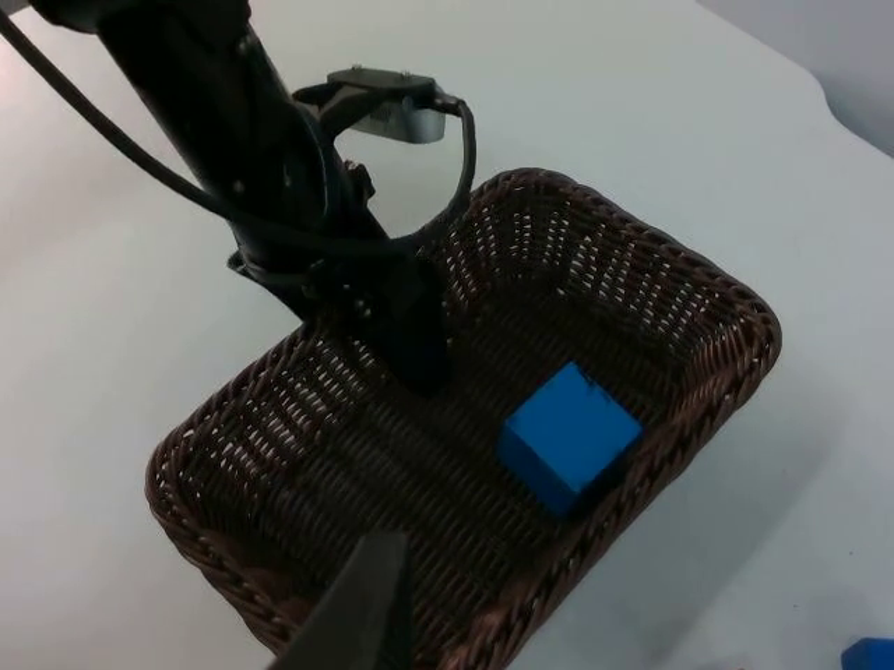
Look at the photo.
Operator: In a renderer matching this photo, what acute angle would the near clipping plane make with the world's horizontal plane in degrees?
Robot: 34
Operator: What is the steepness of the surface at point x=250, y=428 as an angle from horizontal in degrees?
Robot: 70
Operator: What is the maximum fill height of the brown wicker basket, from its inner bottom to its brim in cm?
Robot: 6.0
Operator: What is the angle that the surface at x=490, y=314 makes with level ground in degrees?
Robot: 4
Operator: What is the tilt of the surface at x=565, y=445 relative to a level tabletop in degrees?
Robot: 5
